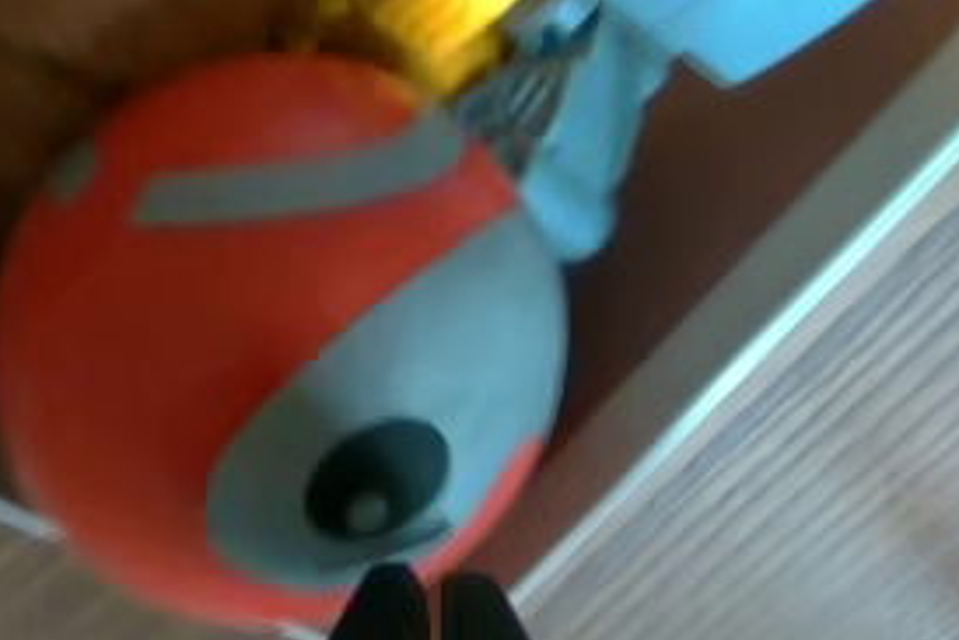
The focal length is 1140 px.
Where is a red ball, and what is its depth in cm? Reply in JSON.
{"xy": [278, 316], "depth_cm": 10.4}
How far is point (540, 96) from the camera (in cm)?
14.0
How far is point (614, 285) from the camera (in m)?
0.148
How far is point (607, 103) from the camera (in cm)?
14.1
